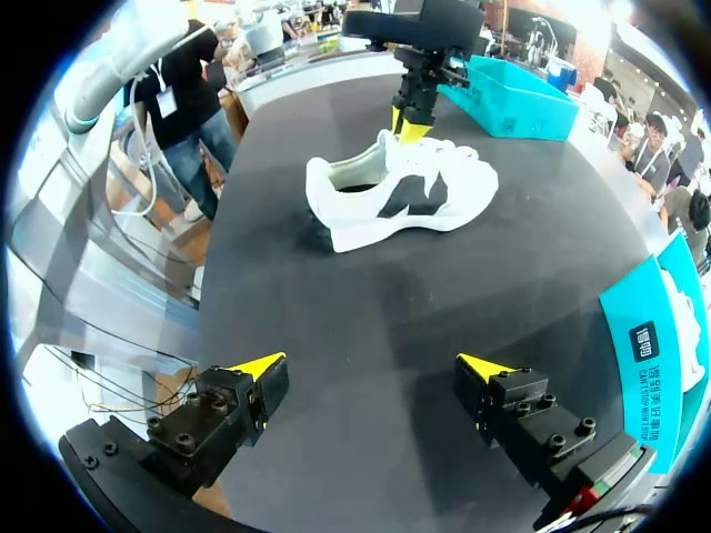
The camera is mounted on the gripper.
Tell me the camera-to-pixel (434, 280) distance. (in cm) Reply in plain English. About 29.5 cm.
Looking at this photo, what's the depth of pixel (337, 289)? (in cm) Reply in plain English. 30.4 cm or so.
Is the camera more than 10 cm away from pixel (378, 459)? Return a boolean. true
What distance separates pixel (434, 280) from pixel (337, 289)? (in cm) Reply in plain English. It's about 12.8 cm.
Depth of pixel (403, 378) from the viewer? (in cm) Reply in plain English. Approximately 24.7 cm.
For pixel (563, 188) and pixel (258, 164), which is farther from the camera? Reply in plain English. Pixel (258, 164) is farther.
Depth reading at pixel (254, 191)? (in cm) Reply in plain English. Approximately 41.9 cm.
